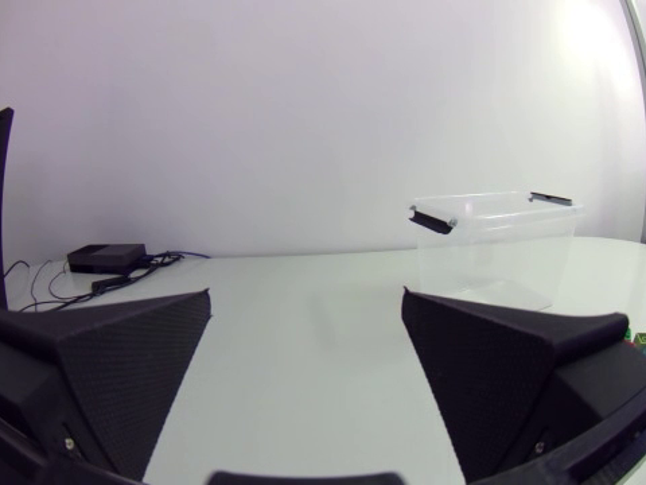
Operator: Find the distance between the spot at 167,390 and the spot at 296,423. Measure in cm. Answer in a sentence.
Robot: The direct distance between the spot at 167,390 and the spot at 296,423 works out to 25.0 centimeters.
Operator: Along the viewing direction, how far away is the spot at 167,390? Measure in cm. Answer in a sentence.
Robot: The spot at 167,390 has a depth from the camera of 7.0 centimeters.
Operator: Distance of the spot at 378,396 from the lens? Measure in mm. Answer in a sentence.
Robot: From the viewpoint of this photo, the spot at 378,396 is 306 millimeters away.
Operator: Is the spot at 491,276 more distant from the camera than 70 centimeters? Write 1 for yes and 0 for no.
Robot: 0
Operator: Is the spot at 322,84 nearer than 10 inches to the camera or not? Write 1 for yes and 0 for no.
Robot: 0
